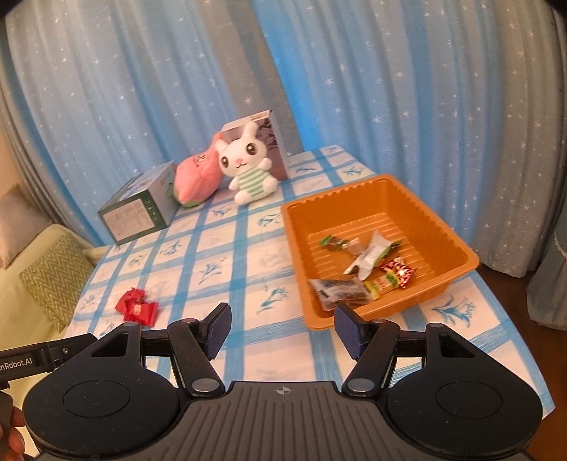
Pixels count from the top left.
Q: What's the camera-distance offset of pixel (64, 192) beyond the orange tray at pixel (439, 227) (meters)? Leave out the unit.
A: 0.801
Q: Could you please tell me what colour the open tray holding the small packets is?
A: The open tray is orange.
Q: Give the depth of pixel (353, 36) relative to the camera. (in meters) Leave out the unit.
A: 0.588
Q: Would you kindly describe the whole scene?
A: A table with a patterned cloth holds an open tray of small wrapped packets, along with soft toys, boxes and a couple of loose packets. Curtains hang behind the table, and the dark jaws of a gripper reach in from the bottom of the view.
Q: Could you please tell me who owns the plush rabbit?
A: I'm sorry, but I can't tell who owns the plush rabbit from this photo.
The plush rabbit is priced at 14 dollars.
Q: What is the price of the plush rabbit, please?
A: It is 14 dollars.
